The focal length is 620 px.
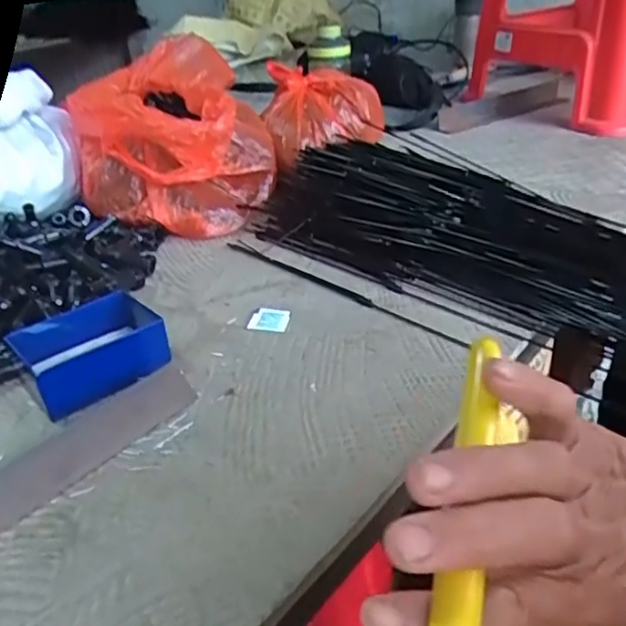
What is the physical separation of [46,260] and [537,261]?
1.706 feet

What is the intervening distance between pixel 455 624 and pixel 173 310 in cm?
50.6

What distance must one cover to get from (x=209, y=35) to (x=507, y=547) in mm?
2371

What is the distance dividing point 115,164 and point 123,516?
53.0cm

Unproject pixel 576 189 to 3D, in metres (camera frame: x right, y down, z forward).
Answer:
(0.360, -0.169, 0.844)

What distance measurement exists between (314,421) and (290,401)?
0.03 metres

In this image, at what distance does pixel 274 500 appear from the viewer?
0.40m

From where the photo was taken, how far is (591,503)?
0.671 feet

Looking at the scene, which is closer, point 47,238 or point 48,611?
point 48,611

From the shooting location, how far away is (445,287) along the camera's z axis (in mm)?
609

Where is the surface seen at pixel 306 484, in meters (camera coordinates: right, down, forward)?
(-0.004, 0.112, 0.404)

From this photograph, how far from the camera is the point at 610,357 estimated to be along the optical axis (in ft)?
1.65

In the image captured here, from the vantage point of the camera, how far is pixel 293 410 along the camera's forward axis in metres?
0.47

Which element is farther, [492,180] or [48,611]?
[492,180]

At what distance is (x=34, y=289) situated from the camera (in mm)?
645

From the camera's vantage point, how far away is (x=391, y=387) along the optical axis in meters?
0.49

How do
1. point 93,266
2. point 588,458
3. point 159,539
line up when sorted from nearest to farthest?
1. point 588,458
2. point 159,539
3. point 93,266

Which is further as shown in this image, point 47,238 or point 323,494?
point 47,238

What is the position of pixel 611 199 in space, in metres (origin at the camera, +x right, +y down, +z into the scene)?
(0.386, -0.147, 0.797)

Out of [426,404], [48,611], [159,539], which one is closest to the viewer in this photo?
[48,611]

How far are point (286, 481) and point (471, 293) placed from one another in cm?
28.0

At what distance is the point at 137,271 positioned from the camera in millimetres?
669

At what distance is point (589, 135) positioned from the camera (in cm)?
101.8
